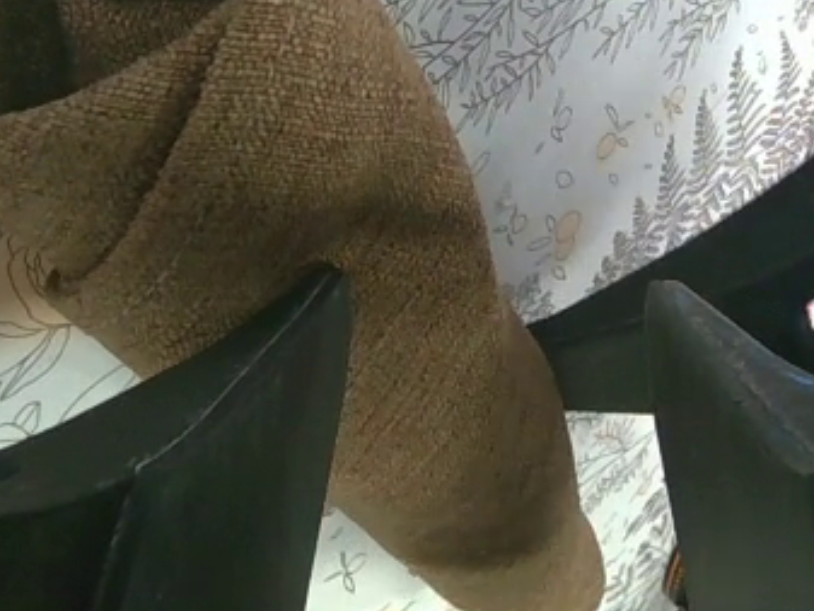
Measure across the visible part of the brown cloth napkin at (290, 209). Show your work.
Physical span ~ 6.0 cm
Endpoints: (66, 314), (452, 134)
Span in the image = sqrt((452 - 66)**2 + (314 - 134)**2) = 426 px
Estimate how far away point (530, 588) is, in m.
0.233
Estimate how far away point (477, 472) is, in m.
0.191
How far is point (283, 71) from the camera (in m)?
0.116
